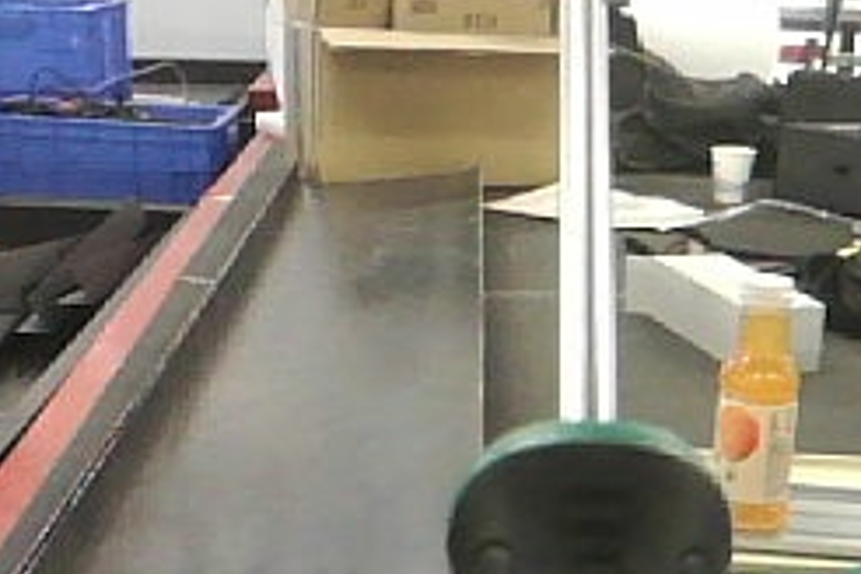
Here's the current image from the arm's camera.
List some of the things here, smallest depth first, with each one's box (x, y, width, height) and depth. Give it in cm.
orange drink bottle: [714, 280, 88, 256]; 131.4 cm
white paper cup: [710, 144, 46, 56]; 276.4 cm

